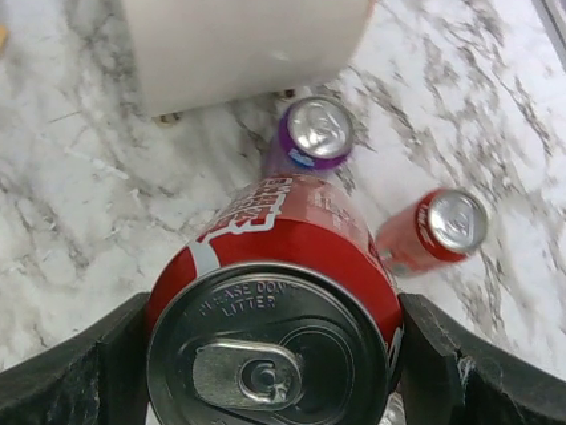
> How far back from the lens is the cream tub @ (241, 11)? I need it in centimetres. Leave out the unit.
33.8
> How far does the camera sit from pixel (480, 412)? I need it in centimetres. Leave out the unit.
7.8
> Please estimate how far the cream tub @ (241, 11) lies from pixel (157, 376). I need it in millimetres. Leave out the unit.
276
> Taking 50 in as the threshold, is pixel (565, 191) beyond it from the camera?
nope
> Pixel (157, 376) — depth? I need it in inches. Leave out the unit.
4.6
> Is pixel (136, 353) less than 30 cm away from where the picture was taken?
yep
